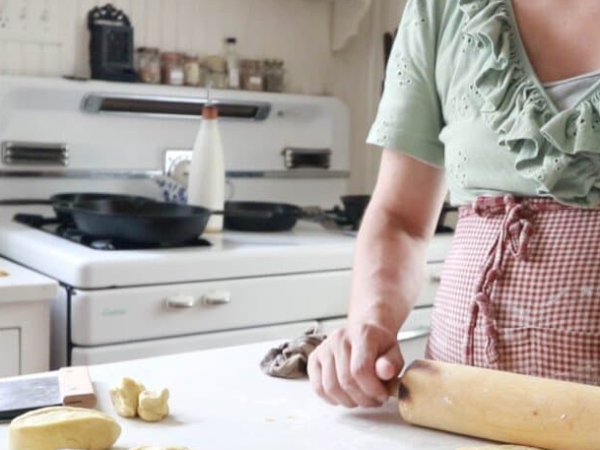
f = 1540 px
**Quick check: how far is the vintage white stove at pixel x=131, y=160 from the surface at x=513, y=225?**
1.52 m

**In this picture, how far from the camera is the vintage white stove?**
3.02 m

**Under 0.7 m from the camera, the wooden rolling pin? Return a boolean.**
false

**Can you tell how far the apron tie is from the camera?**
1.68 m

**What's the depth of the black wall-mounted object in this frame?**
2.96 m

